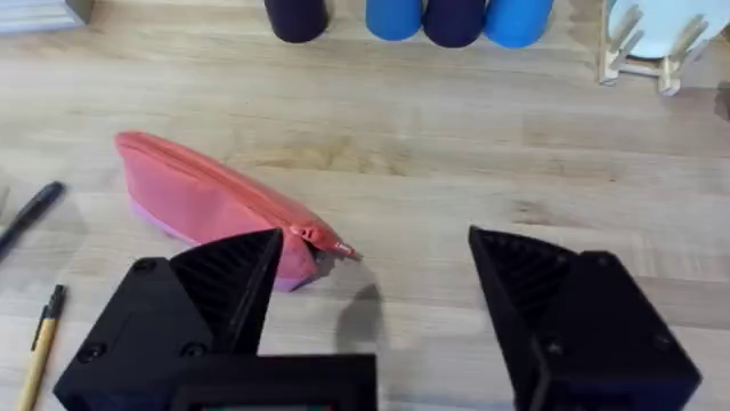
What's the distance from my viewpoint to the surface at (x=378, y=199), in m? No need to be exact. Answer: Approx. 0.45 m
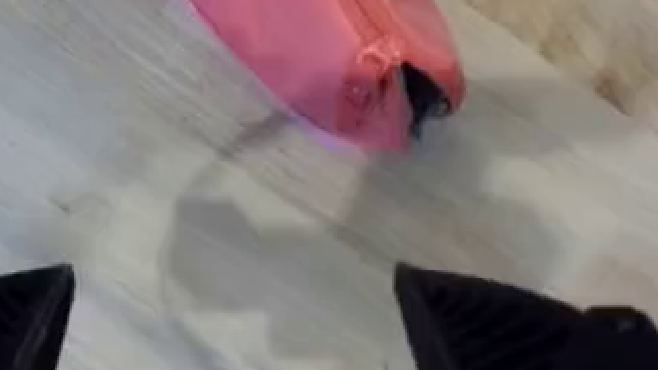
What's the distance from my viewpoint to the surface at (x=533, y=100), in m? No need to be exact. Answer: Approx. 0.39 m
